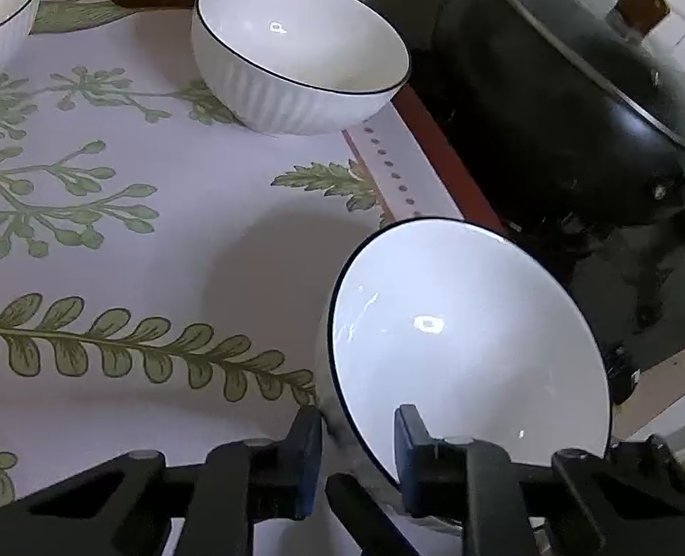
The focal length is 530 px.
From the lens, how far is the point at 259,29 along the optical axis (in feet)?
0.921

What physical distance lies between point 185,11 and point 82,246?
202 mm

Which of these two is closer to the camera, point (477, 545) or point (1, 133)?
point (477, 545)

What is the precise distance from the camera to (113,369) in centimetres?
18.0

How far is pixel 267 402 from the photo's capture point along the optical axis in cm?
19.6

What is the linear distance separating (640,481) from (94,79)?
29.8 cm

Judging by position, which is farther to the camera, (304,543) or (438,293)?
(438,293)

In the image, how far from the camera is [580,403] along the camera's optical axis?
0.592ft

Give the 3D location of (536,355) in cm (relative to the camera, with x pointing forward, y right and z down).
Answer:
(19.7, 7.6, 3.0)

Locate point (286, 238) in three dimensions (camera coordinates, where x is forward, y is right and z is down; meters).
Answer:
(0.245, -0.026, -0.018)

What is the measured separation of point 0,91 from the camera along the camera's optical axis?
226 mm

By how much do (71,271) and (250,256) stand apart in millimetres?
79

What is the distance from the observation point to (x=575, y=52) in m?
0.275

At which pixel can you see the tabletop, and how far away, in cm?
(80, 285), 19.2 cm

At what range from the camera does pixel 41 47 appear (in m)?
0.253

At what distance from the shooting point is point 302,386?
8.12 inches

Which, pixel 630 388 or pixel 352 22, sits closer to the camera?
pixel 352 22
